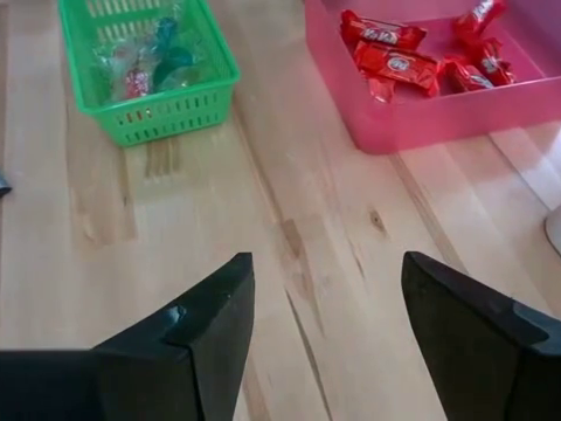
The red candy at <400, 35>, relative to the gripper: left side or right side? right
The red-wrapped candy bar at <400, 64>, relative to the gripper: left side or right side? right
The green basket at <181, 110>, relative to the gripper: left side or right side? left
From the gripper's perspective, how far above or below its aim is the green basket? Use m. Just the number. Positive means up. +0.024
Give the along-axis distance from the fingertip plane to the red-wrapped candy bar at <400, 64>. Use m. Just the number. 0.289
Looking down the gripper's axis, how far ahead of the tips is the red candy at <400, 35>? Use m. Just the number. 0.314
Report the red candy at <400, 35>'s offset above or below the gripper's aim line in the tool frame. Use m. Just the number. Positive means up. +0.083
